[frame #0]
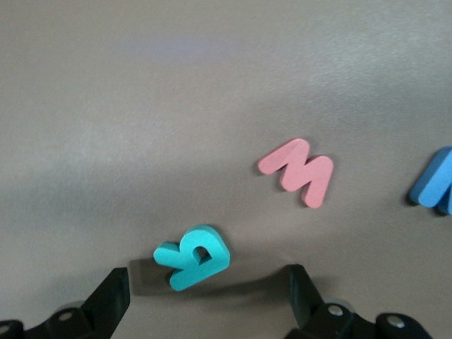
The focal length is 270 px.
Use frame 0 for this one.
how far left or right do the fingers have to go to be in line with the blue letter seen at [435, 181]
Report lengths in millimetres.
Roughly 107 mm to the right.
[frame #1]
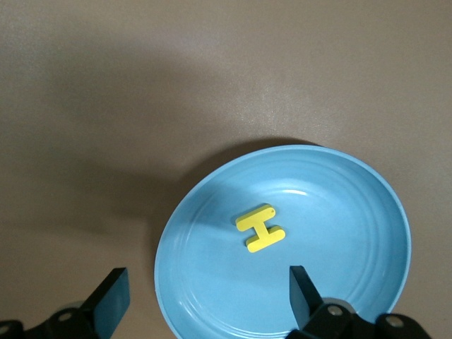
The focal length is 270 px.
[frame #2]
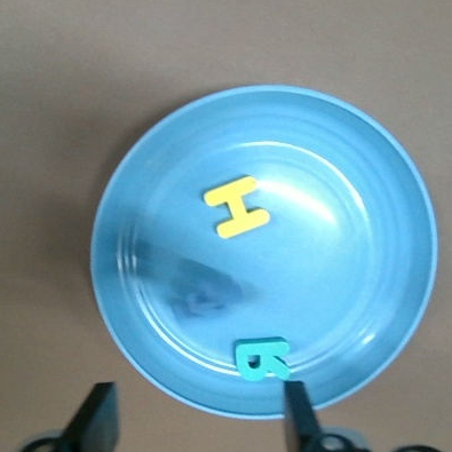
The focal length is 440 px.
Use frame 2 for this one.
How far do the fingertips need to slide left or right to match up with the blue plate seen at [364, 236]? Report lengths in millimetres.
For the blue plate seen at [364, 236]: 94 mm to the right.
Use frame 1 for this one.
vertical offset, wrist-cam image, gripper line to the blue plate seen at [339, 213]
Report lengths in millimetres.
Move 19 mm up.
